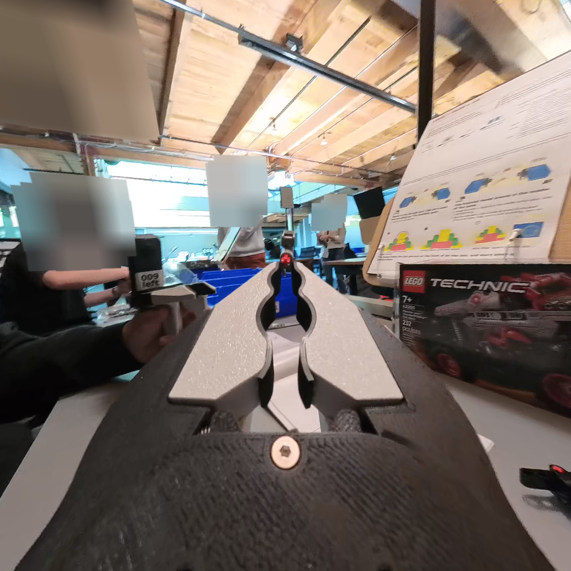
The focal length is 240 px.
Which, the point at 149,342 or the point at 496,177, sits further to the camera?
the point at 496,177

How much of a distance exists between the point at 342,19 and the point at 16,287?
3.862 metres

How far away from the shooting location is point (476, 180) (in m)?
0.426

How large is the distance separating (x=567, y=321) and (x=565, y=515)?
149 mm

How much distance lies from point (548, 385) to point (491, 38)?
3.625 metres

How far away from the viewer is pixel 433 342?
30.9 cm

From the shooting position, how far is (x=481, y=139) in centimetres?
45.4

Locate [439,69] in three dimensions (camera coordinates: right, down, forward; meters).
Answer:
(2.300, -3.225, 3.580)

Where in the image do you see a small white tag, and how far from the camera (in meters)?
(150,279), 0.359 meters

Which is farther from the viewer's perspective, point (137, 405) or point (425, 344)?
point (425, 344)

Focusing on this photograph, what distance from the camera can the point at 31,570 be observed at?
3.9cm

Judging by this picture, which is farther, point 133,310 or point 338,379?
point 133,310

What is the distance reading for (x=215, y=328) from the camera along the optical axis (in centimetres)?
8.5

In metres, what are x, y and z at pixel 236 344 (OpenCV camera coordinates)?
(-0.016, 0.020, 0.079)

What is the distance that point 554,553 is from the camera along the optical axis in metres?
0.125

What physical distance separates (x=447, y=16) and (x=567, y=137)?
9.003ft

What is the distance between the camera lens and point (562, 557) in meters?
0.123

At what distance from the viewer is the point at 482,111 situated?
1.597 feet
